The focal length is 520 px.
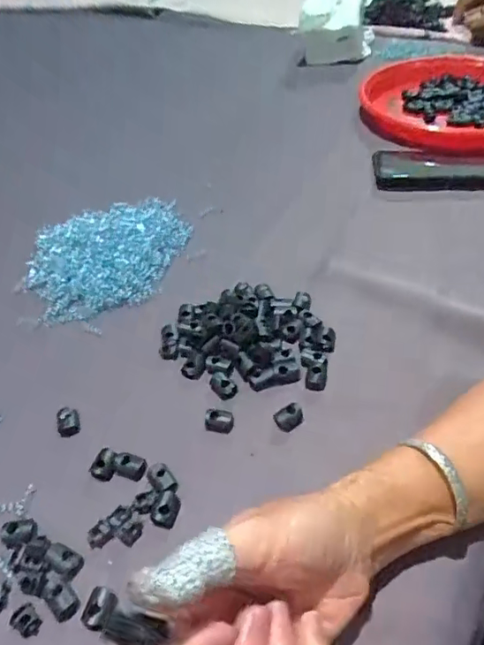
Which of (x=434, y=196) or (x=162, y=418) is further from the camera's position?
(x=162, y=418)

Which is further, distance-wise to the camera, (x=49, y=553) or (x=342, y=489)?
(x=49, y=553)

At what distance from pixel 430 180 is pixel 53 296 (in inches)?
16.18

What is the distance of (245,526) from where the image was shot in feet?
0.765

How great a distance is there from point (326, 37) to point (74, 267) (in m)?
0.617

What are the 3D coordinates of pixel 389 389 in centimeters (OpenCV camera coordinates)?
(11.9, 5.3, 41.6)

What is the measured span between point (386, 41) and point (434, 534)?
86.6cm

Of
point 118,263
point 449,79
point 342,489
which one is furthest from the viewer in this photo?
point 449,79

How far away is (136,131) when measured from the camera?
4.792 feet

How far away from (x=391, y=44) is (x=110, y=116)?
33.76 inches

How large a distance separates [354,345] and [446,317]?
8.1 centimetres

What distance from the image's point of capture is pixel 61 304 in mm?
477

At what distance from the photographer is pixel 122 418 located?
2.102 ft

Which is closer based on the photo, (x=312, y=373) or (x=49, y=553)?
(x=49, y=553)

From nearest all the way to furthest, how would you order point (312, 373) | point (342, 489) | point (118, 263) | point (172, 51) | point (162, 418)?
1. point (342, 489)
2. point (312, 373)
3. point (118, 263)
4. point (162, 418)
5. point (172, 51)

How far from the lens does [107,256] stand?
1.619 feet

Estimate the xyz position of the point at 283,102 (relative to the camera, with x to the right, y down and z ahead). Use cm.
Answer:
(8.5, -45.4, 107.4)

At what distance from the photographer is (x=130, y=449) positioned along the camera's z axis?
643 millimetres

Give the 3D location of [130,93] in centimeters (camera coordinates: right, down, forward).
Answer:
(-30.0, -61.5, 139.2)

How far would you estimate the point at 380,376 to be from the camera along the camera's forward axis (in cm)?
41.5

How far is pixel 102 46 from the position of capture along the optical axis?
1326 mm

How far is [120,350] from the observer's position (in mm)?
627

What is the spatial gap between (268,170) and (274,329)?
970mm
